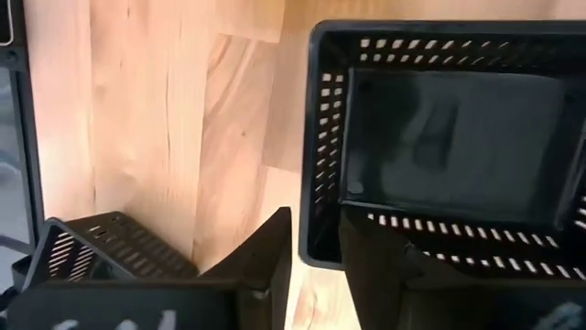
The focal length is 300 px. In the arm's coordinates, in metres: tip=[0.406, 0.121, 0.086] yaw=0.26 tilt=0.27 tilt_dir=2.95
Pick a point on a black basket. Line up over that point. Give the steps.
Black basket: at (98, 247)
Spot straight below the gripper: (336, 172)
Gap right in the image: about -0.150 m
Gap up in the image: about -0.054 m
Image right, in the arm's axes = (cos(yaw), sin(yaw)) = (cos(0.26), sin(0.26)) = (0.966, 0.257)
Image up, in the arm's axes = (-sin(yaw), cos(yaw)) = (-0.257, 0.966)
Move = gap right * image right + gap up * image up = -0.150 * (0.966, 0.257) + (-0.054) * (-0.257, 0.966) = (-0.131, -0.091) m
New position = tip + move = (0.406, 0.121) + (-0.131, -0.091) = (0.275, 0.030) m
Length of the move = sqrt((-0.131)^2 + (-0.091)^2) = 0.160 m
Lined up before the move (within 0.02 m)? 0.160 >= 0.02, so no
